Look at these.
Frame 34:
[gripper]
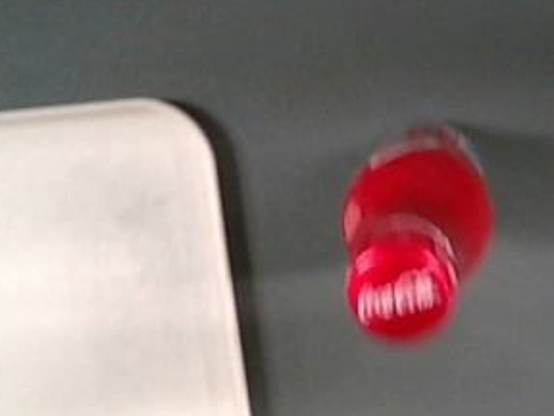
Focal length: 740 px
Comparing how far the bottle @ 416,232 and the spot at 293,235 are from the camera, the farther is the spot at 293,235.
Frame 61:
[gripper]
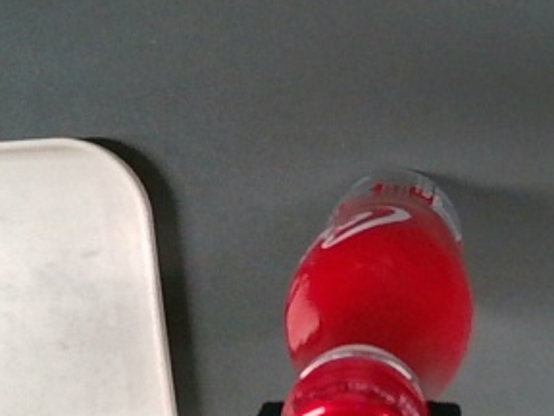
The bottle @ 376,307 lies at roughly 6.8 inches from the camera.
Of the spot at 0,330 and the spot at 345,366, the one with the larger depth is the spot at 0,330.
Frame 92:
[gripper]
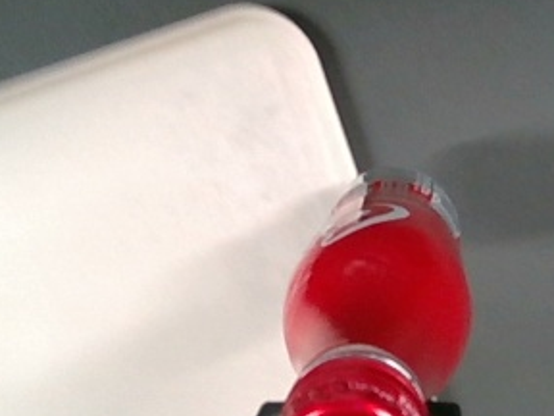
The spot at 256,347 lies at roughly 15.5 inches from the camera.
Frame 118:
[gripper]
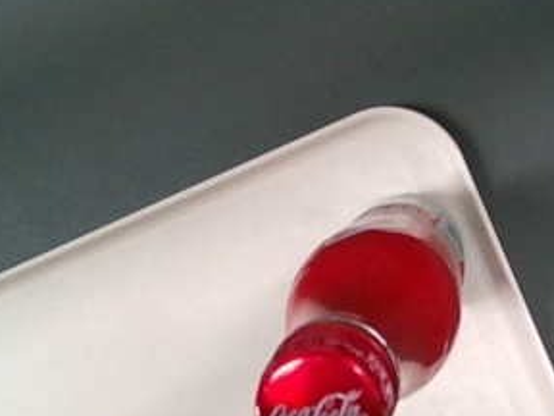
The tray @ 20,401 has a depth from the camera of 14.5 inches.
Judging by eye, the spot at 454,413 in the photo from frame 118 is 12.6 inches from the camera.
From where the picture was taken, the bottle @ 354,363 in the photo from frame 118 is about 6.5 inches away.
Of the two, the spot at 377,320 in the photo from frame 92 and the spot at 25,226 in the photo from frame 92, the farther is the spot at 25,226 in the photo from frame 92.
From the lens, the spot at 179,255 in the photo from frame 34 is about 14.9 inches away.
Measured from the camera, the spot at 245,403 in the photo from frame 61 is 12.8 inches away.
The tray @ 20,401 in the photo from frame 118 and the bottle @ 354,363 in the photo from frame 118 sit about 9.8 inches from each other.
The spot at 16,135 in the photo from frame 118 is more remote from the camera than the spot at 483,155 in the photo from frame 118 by 1.9 inches.
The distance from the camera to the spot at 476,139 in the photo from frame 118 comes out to 12.1 inches.
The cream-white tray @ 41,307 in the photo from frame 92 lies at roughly 16.1 inches from the camera.
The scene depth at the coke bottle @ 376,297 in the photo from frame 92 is 6.9 inches.
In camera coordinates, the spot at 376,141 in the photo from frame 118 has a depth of 12.5 inches.
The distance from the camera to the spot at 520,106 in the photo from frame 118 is 11.9 inches.
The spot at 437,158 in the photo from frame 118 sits 12.2 inches from the camera.
